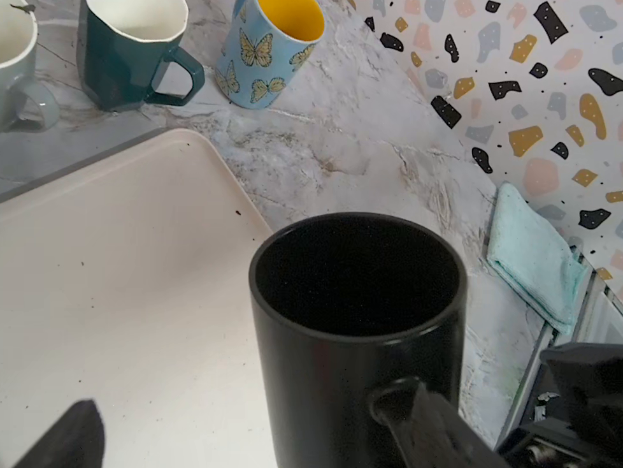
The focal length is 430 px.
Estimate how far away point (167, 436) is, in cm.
31.9
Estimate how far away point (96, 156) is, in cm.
39.5
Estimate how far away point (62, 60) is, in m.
0.423
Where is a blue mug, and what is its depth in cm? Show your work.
Location: (274, 36)
Opposite edges: (231, 22), (301, 65)
Size in pixels = √((301 - 231)² + (65 - 22)²) = 82 px
Actual size ≈ 8.3 cm
Distance from the camera = focal length · actual size / size in pixels = 430 · 8.3 / 82 = 43.5 cm
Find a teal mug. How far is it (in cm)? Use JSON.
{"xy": [134, 9], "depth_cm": 38.8}
